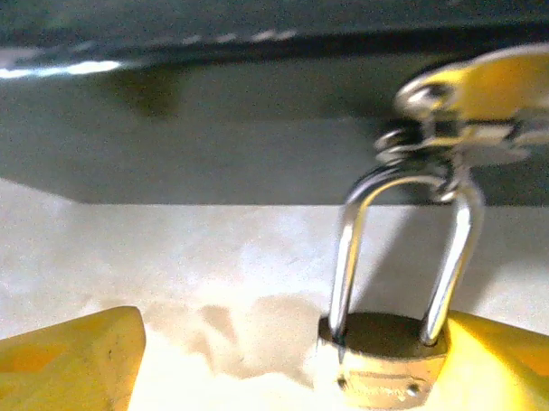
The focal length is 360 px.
Measure how far the padlock at pixel (390, 364) is from the gripper's fingertips. Report lengths in centimetres. A rough figure will do. Return JSON.
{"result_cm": 3}
